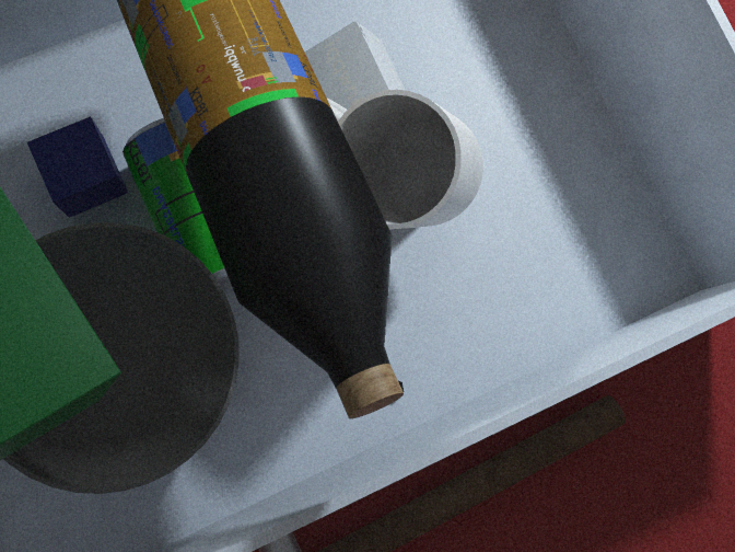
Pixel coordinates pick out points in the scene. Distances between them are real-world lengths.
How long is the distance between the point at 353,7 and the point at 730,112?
0.302m

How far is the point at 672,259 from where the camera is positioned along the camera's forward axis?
67.6 cm

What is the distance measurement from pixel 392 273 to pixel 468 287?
61 mm

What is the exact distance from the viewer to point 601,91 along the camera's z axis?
68.9 cm

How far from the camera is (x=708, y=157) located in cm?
59.3

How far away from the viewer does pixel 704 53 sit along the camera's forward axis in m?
0.550

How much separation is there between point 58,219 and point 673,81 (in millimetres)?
463

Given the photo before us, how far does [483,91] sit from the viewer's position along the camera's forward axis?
680 millimetres

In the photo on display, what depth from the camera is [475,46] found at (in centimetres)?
68.5

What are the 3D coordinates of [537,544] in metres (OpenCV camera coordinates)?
(0.129, 0.203, 0.631)

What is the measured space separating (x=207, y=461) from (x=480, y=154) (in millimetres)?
297

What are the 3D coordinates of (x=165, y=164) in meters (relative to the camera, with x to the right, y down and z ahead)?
(-0.141, -0.078, 0.575)

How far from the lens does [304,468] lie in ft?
2.026

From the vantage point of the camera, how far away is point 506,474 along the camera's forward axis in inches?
24.07

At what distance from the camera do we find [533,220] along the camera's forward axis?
2.191 ft

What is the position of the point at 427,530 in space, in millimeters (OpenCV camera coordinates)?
(43, 185, 604)

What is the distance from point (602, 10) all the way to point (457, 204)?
0.236m

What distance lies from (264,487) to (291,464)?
0.085ft
